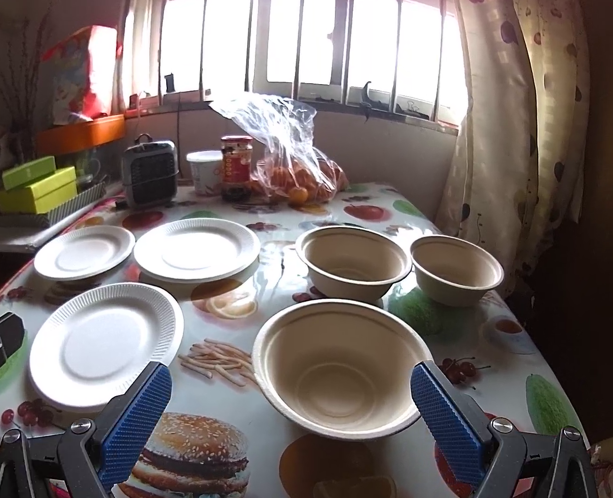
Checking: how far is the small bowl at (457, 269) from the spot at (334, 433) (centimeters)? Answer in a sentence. It comes to 30.8 cm.
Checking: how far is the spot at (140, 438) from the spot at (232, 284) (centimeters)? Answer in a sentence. It comes to 26.3 cm.
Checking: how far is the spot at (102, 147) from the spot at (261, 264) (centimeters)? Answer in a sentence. It comes to 68.6 cm.
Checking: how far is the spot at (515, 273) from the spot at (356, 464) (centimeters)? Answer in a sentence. It comes to 65.5 cm.
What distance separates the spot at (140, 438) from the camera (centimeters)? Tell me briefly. Estimated at 6.7 cm.
